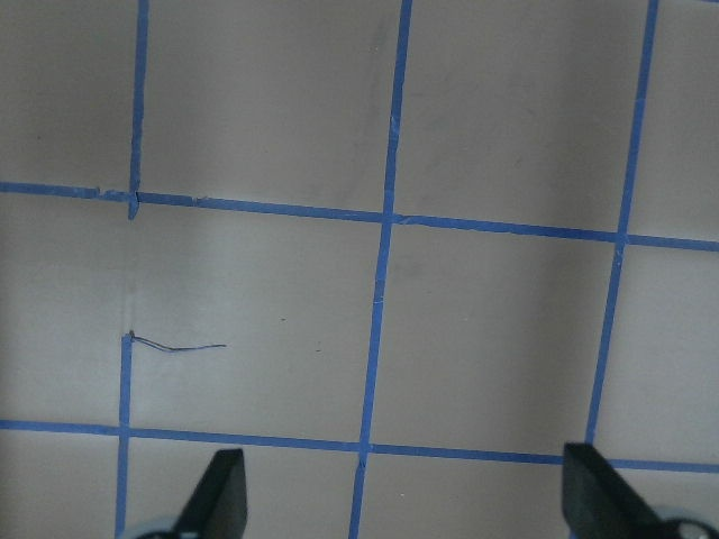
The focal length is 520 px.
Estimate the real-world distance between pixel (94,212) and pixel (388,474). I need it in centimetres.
40 cm.
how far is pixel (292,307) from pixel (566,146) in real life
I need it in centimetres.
32 cm.
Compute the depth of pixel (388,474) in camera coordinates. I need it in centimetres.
55 cm.
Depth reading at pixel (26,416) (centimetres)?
52 cm.
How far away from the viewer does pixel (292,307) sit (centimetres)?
52 cm.
